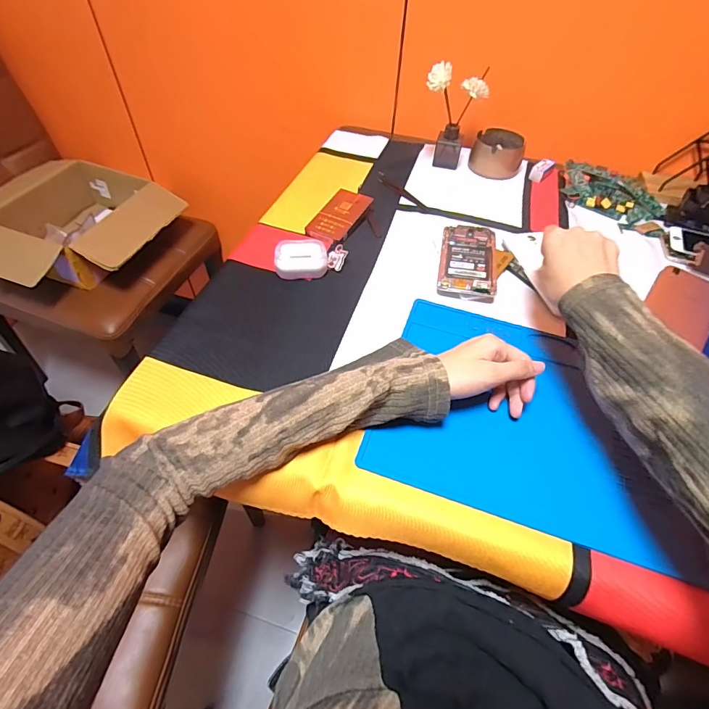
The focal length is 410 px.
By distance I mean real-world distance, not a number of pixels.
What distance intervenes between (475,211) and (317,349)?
0.377 metres

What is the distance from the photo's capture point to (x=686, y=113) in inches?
25.62

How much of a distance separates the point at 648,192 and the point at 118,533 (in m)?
0.842

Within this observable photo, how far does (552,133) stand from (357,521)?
0.748 meters

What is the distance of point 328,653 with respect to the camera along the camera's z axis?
1.152 feet

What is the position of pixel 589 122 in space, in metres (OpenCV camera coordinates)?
(0.409, -0.403, 0.713)

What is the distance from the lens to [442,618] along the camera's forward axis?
0.347 m

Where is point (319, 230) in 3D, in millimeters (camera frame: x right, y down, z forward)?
(-49, -172, 565)

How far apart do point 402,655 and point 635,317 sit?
32.8cm

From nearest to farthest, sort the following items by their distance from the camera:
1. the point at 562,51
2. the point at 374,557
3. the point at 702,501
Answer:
the point at 702,501 < the point at 374,557 < the point at 562,51

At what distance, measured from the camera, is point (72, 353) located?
1.510 metres

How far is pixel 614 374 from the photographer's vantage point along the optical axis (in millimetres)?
322

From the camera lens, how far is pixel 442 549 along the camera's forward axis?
13.81 inches

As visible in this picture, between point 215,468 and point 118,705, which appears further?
point 118,705

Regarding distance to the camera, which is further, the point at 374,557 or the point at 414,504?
the point at 374,557

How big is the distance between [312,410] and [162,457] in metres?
0.118

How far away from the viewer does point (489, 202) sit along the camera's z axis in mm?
658

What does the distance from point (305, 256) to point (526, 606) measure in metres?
0.441

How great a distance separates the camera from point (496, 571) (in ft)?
1.120

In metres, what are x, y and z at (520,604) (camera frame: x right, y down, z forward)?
(0.156, 0.235, 0.385)

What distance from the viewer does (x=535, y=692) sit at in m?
0.312

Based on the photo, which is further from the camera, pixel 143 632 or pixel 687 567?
pixel 143 632

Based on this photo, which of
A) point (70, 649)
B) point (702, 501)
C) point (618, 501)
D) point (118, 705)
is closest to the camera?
point (70, 649)
